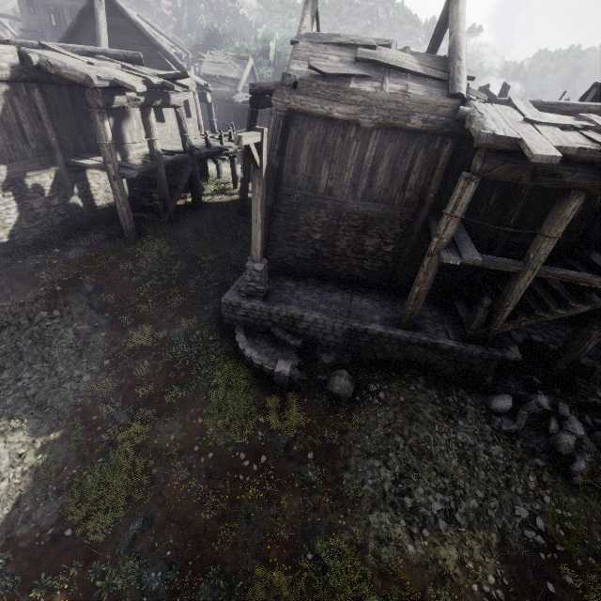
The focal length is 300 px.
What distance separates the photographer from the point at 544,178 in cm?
657

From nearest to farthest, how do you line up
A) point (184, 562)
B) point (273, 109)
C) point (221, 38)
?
1. point (184, 562)
2. point (273, 109)
3. point (221, 38)

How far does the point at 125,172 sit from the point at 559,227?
41.8 ft

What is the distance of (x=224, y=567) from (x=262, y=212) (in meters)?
8.05

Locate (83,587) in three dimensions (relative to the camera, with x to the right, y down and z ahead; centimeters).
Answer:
(-391, 515, 540)

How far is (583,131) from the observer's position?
21.5 feet

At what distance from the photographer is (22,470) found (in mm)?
6598

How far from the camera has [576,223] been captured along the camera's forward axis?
29.1ft

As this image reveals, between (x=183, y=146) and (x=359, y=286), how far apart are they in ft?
33.8

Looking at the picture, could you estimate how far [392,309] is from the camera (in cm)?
1005

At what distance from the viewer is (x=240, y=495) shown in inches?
263

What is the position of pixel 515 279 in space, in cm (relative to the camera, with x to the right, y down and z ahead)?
(558, -55, 781)

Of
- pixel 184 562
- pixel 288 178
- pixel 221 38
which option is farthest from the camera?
pixel 221 38

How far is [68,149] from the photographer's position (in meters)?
10.7

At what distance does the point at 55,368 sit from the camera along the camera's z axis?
27.7 feet

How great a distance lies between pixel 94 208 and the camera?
478 inches

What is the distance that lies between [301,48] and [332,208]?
4.66m

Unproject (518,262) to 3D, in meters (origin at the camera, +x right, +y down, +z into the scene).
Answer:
(5.53, -0.96, 7.61)

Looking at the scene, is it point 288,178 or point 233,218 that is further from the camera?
point 233,218

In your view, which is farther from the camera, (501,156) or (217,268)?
(217,268)

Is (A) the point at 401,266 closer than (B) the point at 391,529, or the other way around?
(B) the point at 391,529

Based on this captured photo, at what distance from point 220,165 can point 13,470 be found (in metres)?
19.7

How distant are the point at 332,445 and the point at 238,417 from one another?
249 centimetres
